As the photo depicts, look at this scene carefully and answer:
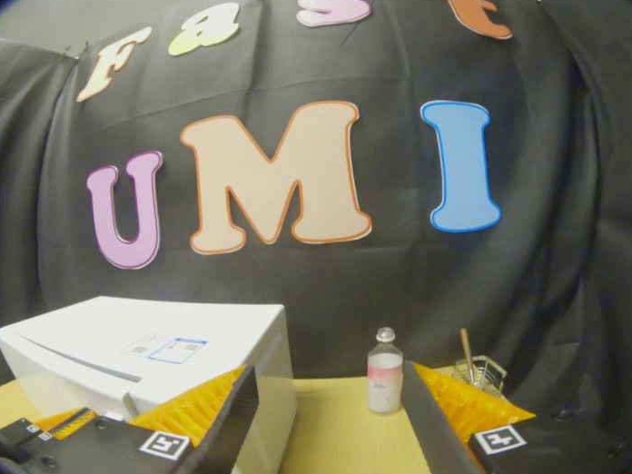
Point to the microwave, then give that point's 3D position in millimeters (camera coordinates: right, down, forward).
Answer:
(153, 359), at (-167, 138, 237)

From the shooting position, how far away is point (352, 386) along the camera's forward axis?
0.50 meters

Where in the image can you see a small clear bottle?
(384,373)

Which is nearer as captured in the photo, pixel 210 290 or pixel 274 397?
pixel 274 397

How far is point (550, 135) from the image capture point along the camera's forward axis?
464 mm

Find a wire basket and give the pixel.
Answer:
[485,368]

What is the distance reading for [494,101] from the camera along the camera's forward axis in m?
0.48

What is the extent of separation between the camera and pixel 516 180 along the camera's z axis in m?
0.49

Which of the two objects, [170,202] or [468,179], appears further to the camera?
[170,202]

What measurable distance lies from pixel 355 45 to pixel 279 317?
63.9cm

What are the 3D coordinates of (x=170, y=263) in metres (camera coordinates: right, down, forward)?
(-0.312, 0.062, 0.565)

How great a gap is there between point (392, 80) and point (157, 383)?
660 mm

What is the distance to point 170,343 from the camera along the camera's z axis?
0.28m

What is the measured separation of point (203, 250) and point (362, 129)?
40.7cm

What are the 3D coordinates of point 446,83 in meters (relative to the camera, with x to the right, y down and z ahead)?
(0.269, -0.370, 0.489)

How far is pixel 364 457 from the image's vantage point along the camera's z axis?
29.7 centimetres

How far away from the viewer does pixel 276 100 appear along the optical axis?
0.53 metres

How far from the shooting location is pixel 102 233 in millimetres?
588

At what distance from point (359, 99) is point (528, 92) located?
430 mm

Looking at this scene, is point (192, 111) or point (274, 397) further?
point (192, 111)
